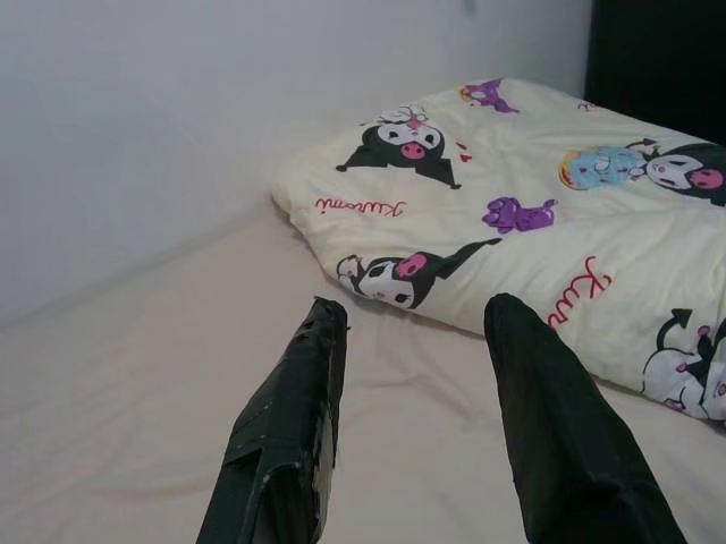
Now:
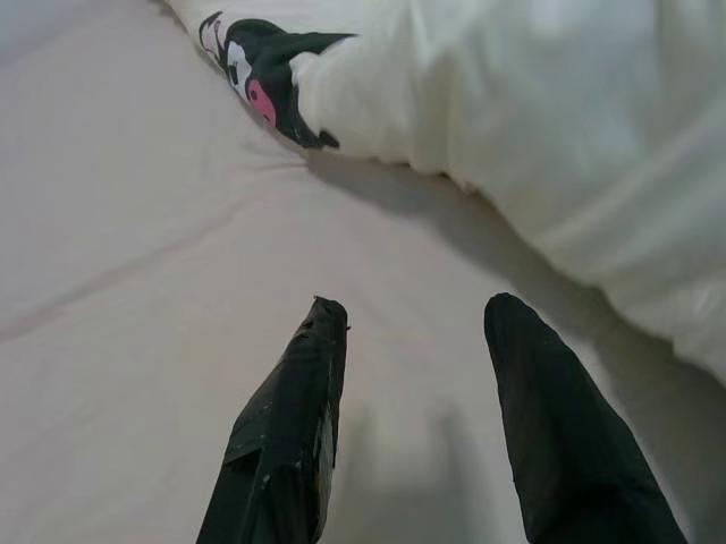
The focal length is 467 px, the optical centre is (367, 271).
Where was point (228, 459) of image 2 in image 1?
on the gripper
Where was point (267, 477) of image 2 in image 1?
on the gripper
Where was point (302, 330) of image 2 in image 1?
on the gripper
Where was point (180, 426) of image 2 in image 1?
out of view
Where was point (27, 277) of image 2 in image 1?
[209, 441]
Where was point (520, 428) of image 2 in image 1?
on the gripper
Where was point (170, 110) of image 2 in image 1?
hidden
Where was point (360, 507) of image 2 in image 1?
out of view
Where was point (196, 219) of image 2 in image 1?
hidden
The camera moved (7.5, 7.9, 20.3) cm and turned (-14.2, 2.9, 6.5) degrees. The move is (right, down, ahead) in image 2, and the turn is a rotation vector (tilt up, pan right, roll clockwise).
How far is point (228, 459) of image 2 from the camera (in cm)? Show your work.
Same point in image 1: it moves with the camera, so can't triangulate
Depth by eye ~ 6.7 cm
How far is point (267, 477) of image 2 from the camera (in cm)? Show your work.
Same point in image 1: it moves with the camera, so can't triangulate
Depth by eye ~ 6.1 cm
